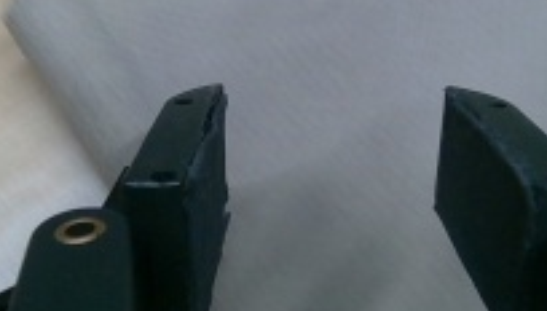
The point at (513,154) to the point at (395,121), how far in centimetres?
5.2 cm
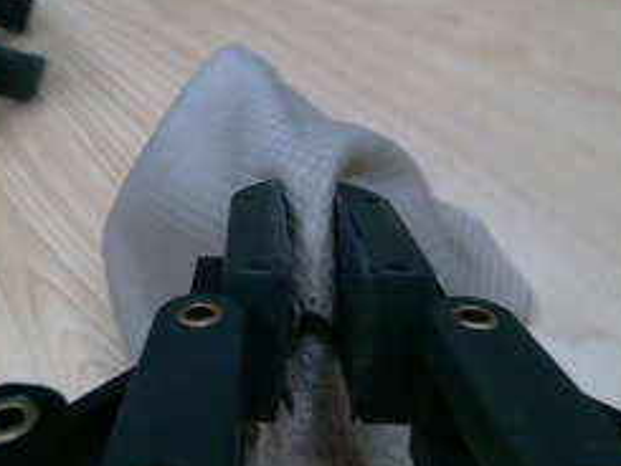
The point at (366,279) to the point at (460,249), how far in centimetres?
11.9 cm
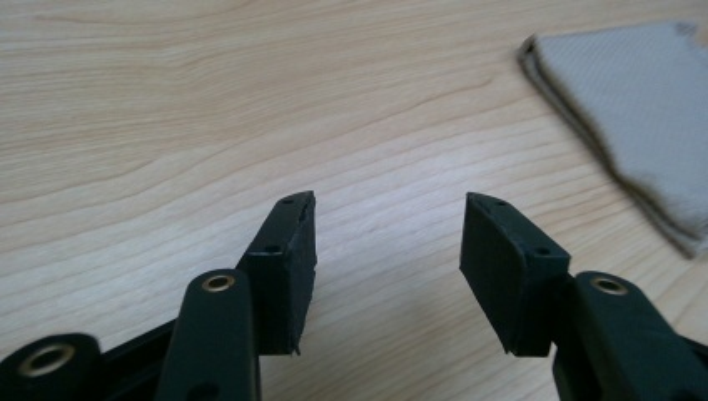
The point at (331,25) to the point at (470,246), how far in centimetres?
14.8 cm
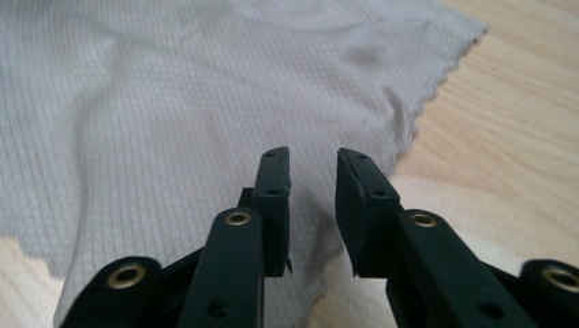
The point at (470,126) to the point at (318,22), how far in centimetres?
9.9 cm
